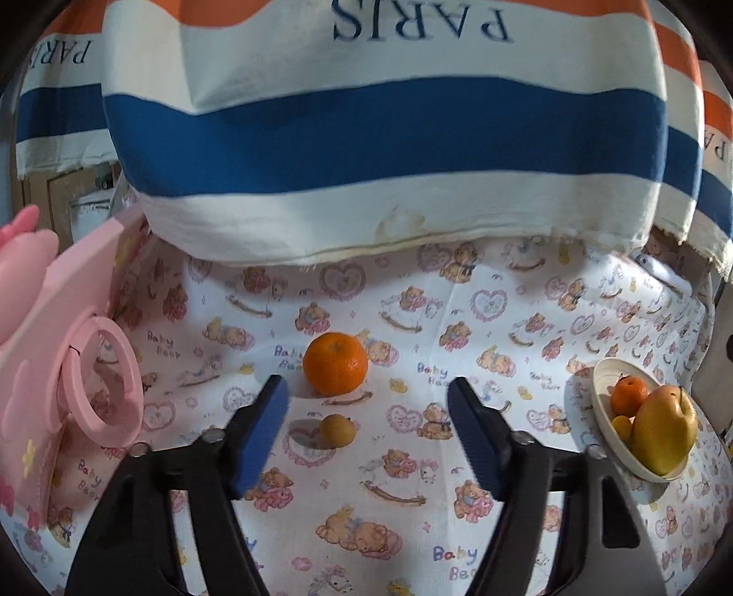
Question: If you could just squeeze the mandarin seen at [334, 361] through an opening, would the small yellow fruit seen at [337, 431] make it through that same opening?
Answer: yes

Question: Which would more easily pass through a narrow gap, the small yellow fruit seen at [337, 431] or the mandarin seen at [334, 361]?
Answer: the small yellow fruit

